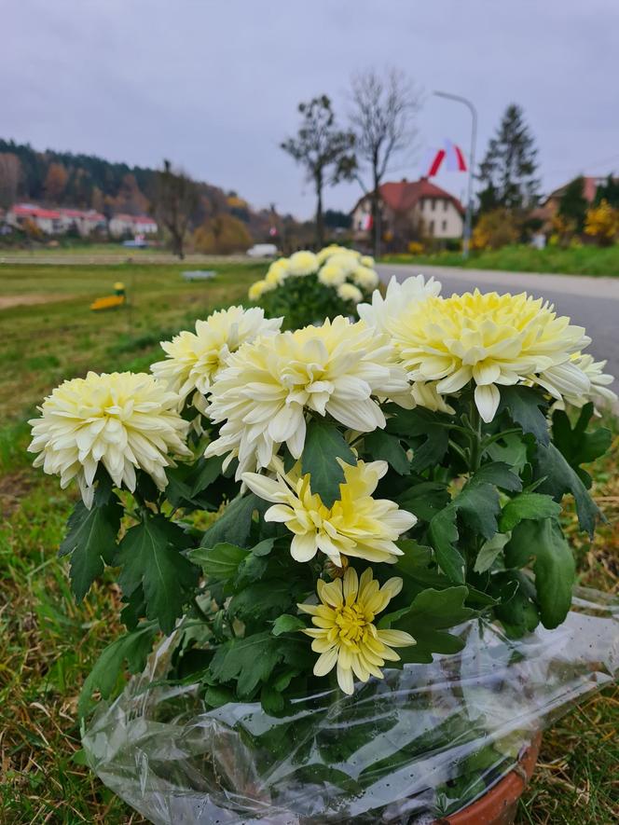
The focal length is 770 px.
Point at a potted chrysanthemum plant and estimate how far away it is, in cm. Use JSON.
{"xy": [315, 285], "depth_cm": 236.2}
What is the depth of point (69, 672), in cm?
119.2
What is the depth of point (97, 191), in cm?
228.6
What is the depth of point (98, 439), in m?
0.906
